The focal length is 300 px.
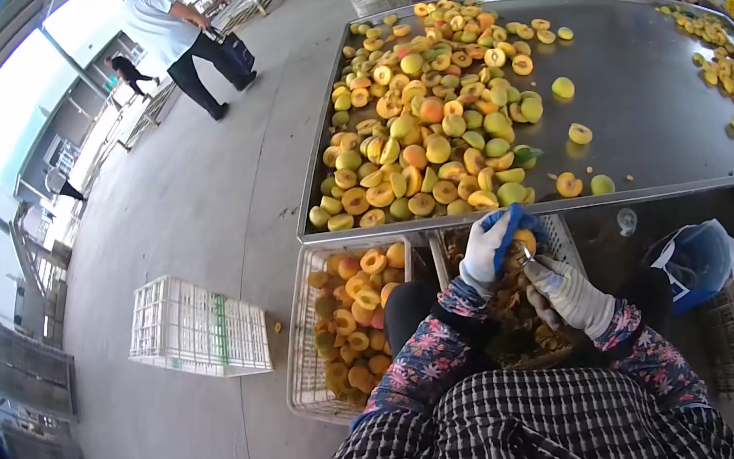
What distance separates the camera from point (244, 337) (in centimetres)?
105.8

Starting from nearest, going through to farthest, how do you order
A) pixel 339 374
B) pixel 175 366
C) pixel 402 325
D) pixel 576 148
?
pixel 402 325 < pixel 576 148 < pixel 339 374 < pixel 175 366

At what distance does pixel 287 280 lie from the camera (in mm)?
1313

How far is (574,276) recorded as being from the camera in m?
0.307

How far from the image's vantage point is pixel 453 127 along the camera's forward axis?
0.646 m

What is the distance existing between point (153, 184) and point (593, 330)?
132.37 inches

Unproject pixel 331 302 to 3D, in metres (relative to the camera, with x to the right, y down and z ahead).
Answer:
(-0.120, 0.240, 0.968)

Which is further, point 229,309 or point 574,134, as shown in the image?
point 229,309

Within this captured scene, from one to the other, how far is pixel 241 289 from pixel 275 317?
0.295 metres

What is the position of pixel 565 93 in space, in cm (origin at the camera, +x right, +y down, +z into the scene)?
(54.9, -38.7, 64.6)

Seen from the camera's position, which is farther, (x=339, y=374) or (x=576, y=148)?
(x=339, y=374)

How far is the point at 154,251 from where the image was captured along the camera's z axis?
1.993 m

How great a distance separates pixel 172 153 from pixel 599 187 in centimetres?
333.3

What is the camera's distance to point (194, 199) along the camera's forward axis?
6.376 ft

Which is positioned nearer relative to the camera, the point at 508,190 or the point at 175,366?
the point at 508,190

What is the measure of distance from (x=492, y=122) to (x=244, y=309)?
3.646 ft

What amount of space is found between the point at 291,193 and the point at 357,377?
3.432ft

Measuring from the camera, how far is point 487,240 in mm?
369

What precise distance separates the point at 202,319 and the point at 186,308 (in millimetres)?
77

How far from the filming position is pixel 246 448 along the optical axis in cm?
99.0

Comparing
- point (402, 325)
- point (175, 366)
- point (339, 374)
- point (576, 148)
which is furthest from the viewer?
point (175, 366)

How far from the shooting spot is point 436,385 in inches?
14.34

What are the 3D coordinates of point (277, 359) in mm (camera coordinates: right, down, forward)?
(-384, 534, 1133)
